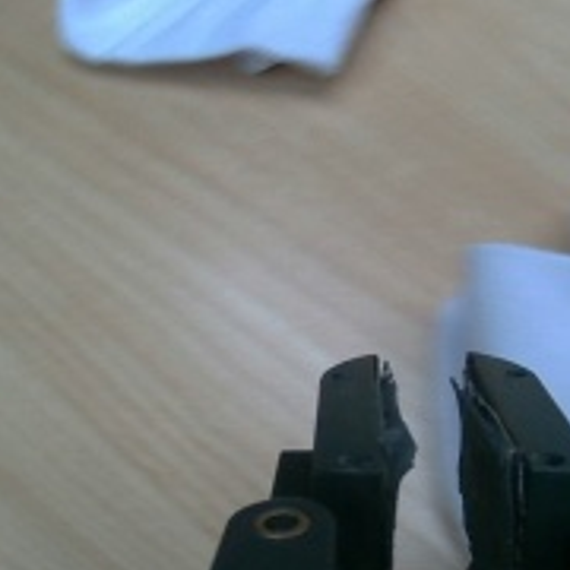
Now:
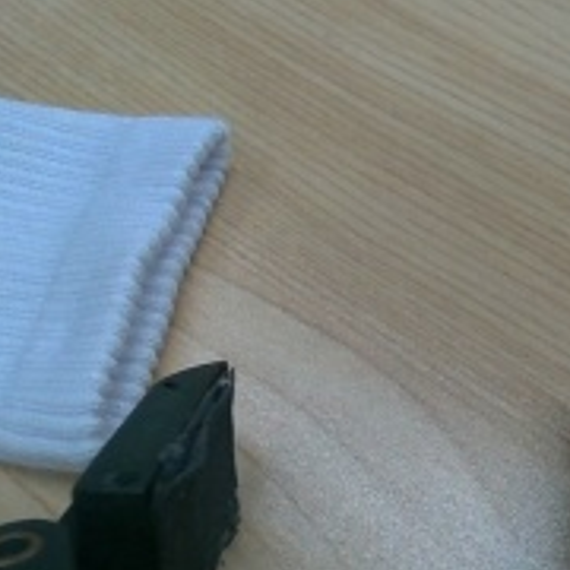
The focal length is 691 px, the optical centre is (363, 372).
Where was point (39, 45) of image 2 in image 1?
[398, 209]
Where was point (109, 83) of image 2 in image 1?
[458, 245]
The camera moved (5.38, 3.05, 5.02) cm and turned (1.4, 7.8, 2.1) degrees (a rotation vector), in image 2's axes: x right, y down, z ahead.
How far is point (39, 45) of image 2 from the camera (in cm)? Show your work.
In image 1: (398, 209)
Lens distortion: small
Corrected for the turn = (398, 209) rotated by (-1.4, -7.8, -2.1) degrees = (298, 227)
Disparity in x = 298 - 39 = 259 px
Pixels from centre = 298 - 363 = -65 px
Depth = (focal length × move right - pixels from centre × move ahead) / disparity = (691 × 5.38 - (-65) × 5.02) / 259 = (3717.58 - (-326.3)) / 259 = 4043.88 / 259 = 15.6 cm
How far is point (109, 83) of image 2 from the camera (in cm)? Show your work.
In image 1: (458, 245)
Lens distortion: small
Corrected for the turn = (458, 245) rotated by (-1.4, -7.8, -2.1) degrees = (359, 262)
Disparity in x = 359 - 109 = 250 px
Pixels from centre = 359 - 363 = -4 px
Depth = (focal length × move right - pixels from centre × move ahead) / disparity = (691 × 5.38 - (-4) × 5.02) / 250 = (3717.58 - (-20.08)) / 250 = 3737.66 / 250 = 15.0 cm
